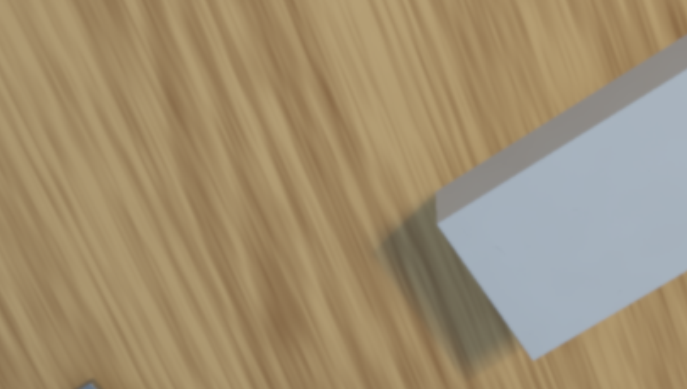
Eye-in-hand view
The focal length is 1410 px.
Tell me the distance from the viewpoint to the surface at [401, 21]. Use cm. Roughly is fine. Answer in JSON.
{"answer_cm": 43}
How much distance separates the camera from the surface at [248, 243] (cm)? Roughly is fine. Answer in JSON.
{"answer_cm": 46}
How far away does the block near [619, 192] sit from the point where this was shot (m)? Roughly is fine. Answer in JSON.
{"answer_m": 0.42}
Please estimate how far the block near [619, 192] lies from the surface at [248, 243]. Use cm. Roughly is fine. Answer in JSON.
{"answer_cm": 12}
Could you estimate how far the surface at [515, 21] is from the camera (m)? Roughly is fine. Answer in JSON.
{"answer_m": 0.43}
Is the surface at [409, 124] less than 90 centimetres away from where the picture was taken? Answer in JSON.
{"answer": true}
